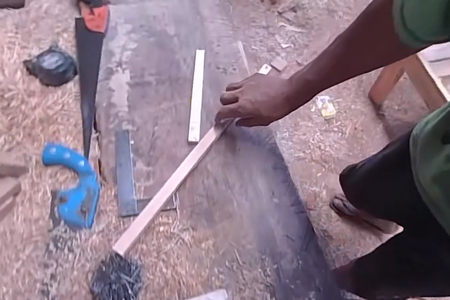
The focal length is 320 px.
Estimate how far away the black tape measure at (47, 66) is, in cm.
68.4
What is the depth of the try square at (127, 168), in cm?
60.9
